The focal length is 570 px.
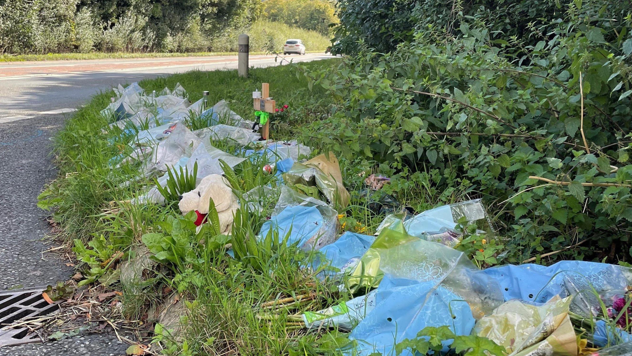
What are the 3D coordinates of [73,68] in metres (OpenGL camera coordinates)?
(-6.94, 3.13, -15.60)

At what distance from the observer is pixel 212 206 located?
269 centimetres

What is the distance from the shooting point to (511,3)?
4.90 metres

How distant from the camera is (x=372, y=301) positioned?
2.04 metres

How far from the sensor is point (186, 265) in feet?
7.94

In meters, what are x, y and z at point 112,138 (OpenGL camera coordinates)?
(-1.69, 0.33, -4.57)

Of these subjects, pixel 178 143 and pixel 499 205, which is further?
pixel 178 143

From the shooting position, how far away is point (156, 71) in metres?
15.8

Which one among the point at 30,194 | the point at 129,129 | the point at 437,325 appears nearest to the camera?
the point at 437,325

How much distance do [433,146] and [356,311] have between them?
4.90ft

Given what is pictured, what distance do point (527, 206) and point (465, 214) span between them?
329mm

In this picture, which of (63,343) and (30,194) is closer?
(63,343)

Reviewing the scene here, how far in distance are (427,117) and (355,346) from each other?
1877 millimetres

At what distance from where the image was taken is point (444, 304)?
1908 millimetres

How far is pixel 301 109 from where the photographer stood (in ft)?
18.4

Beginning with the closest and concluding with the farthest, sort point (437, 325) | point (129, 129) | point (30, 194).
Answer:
1. point (437, 325)
2. point (30, 194)
3. point (129, 129)

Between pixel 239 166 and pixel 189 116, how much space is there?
1.66 metres

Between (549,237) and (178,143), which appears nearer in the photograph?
(549,237)

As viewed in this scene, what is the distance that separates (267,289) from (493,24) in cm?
346

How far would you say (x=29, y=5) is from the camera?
18.8 metres

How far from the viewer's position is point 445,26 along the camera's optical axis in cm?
523

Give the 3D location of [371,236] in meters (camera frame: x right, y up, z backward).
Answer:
(0.25, -0.26, -2.61)

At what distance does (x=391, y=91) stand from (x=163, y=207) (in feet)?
4.70
